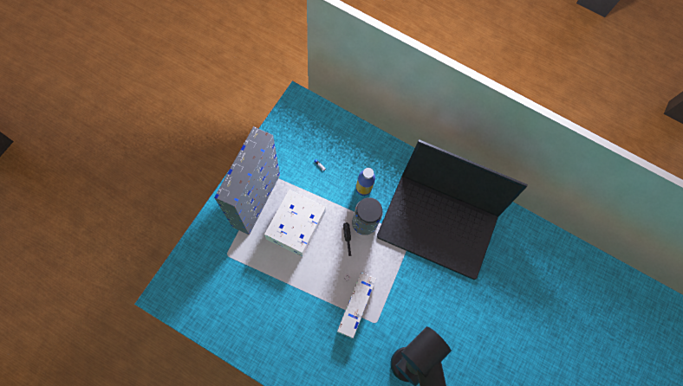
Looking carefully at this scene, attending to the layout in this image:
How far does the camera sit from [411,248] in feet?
4.938

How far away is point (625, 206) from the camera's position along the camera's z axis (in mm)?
1492

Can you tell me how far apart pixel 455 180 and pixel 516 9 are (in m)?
1.524

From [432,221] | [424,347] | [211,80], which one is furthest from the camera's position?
[211,80]

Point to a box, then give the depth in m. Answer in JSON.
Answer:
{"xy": [356, 305], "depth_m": 1.419}

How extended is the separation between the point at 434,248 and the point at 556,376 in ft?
1.610

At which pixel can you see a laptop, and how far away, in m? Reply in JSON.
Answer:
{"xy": [447, 209], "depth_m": 1.549}

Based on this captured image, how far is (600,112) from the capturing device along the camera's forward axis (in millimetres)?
2423

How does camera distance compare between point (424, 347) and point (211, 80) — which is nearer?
point (424, 347)

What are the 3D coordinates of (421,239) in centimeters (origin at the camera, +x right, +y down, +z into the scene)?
(24.0, 13.9, 151.6)

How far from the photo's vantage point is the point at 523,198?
69.83 inches

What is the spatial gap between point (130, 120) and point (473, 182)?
1592 millimetres

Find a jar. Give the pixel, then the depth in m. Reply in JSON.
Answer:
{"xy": [367, 215], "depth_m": 1.390}

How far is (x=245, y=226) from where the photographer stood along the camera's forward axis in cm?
141.0

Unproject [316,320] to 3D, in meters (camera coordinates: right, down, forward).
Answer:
(-0.070, 0.365, 1.438)

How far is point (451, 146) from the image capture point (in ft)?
5.681

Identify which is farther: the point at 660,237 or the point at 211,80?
the point at 211,80

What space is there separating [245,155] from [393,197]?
1.655 feet

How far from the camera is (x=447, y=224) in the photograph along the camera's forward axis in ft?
5.034

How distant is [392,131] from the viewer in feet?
6.108
